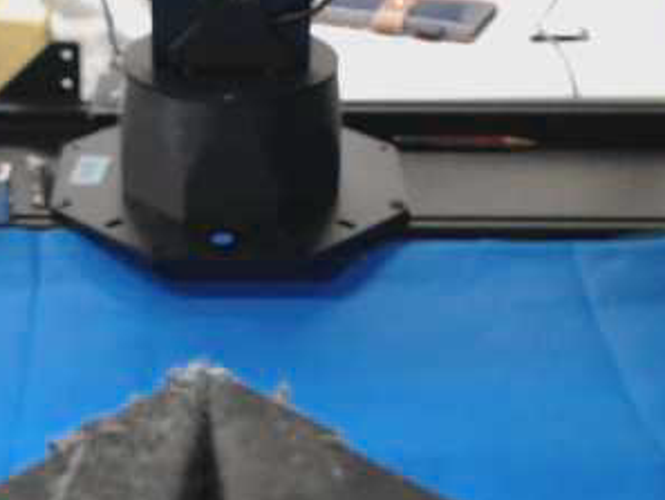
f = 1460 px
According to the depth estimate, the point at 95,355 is 69.5 cm from the camera.
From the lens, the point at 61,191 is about 81.7 cm away.
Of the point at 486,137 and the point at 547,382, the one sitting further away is the point at 486,137.
